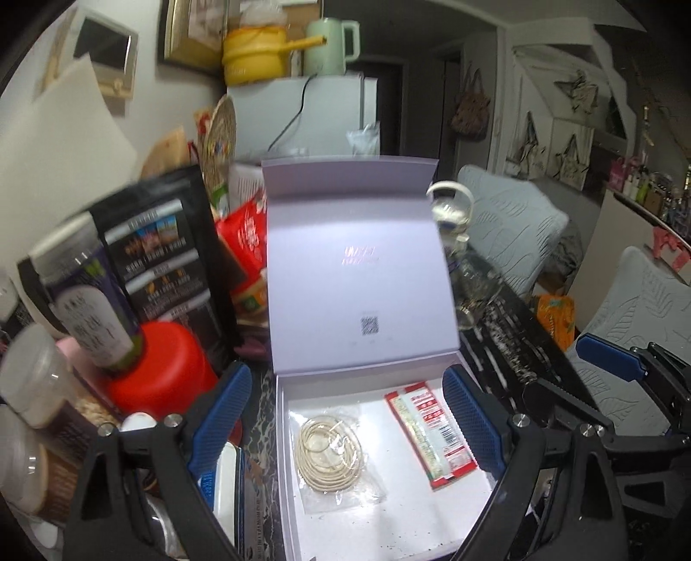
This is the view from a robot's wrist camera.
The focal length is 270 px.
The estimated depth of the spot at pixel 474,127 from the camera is one hundred sixty-three centimetres.
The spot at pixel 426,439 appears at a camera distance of twenty-six centimetres.
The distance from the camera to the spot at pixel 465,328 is forty-two centimetres.
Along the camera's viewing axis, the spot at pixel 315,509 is twenty centimetres out.
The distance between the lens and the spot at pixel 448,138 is two hundred thirty-three centimetres.
